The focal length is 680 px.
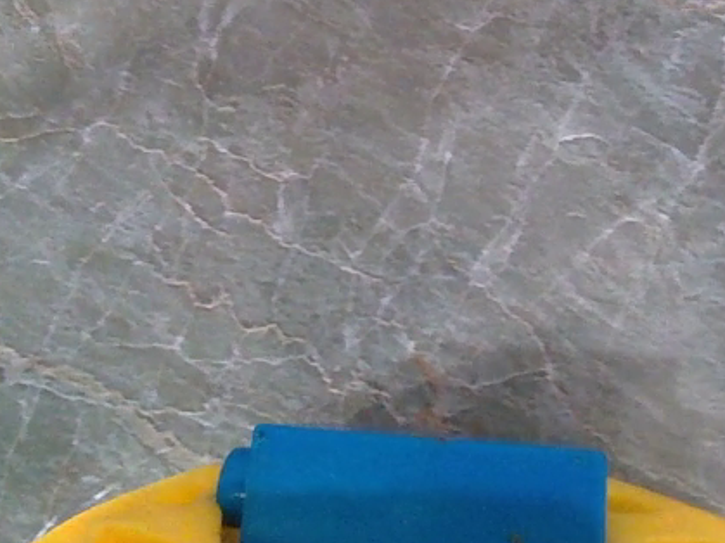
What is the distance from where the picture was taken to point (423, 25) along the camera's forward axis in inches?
4.63

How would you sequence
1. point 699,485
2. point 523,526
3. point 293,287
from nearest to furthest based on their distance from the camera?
point 523,526
point 699,485
point 293,287

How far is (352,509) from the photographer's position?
7.3cm

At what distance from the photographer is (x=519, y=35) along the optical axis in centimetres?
11.3

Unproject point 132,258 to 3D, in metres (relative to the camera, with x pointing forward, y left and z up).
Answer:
(0.121, 0.040, 0.002)

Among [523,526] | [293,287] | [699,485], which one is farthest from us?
[293,287]

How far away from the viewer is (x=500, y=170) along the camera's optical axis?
0.358ft

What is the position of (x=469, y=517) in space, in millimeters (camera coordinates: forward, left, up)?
(71, -11, -26)

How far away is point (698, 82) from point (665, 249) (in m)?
0.029

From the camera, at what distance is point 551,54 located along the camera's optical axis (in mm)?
111

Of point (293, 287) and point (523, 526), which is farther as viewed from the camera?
point (293, 287)

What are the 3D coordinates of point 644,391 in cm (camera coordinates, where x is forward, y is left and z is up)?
(9.7, -4.2, -1.8)

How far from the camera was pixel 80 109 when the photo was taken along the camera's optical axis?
0.427 feet

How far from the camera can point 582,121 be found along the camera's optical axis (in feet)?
0.353

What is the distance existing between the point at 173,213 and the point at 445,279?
49mm

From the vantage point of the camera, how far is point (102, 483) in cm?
11.3

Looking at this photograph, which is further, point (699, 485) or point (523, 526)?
point (699, 485)

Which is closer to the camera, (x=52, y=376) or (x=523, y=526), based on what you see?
(x=523, y=526)

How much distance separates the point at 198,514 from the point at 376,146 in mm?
64

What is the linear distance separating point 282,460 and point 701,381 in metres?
0.062

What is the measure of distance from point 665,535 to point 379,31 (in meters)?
0.091

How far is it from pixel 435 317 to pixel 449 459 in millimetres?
36

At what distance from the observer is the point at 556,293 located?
0.103m
